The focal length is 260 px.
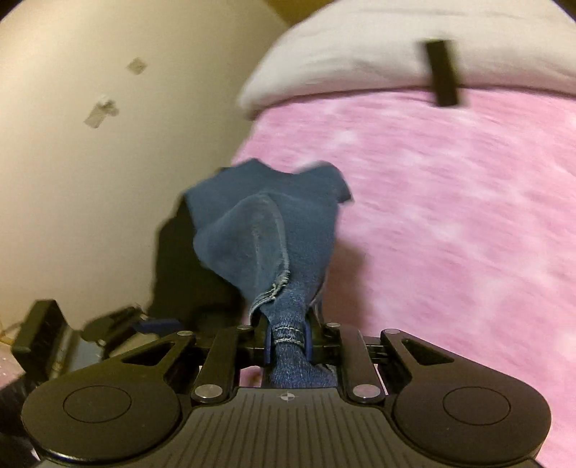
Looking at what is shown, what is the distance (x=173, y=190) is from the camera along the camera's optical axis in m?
1.23

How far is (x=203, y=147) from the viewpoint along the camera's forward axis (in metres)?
1.25

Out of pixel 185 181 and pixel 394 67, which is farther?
pixel 185 181

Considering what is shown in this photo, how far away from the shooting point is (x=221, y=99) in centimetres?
120.7

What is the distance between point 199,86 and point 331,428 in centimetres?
142.2

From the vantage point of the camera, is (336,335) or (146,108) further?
(146,108)

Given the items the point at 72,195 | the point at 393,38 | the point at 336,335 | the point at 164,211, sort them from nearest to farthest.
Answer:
the point at 336,335 → the point at 393,38 → the point at 72,195 → the point at 164,211

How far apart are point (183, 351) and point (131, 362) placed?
18mm

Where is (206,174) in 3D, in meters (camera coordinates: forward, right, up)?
(1.314, -0.399, 0.394)

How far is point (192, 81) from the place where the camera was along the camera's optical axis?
1072 millimetres

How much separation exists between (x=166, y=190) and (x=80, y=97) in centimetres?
65.7

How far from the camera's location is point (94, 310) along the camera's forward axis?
3.554 ft

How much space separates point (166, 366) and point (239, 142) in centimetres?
146.4

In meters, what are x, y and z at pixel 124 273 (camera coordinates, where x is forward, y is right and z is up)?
(1.164, -0.789, -0.116)

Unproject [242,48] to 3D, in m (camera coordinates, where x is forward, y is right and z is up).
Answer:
(1.143, -0.221, 1.104)

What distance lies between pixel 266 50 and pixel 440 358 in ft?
5.53

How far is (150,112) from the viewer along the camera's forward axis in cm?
101.2

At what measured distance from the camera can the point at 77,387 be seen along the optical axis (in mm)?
47

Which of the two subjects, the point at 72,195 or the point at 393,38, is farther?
the point at 72,195

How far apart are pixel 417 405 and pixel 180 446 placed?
0.05 metres

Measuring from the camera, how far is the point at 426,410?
4.6cm

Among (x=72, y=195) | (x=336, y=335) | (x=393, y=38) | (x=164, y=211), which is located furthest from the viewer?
(x=164, y=211)

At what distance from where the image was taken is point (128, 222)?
1120 millimetres
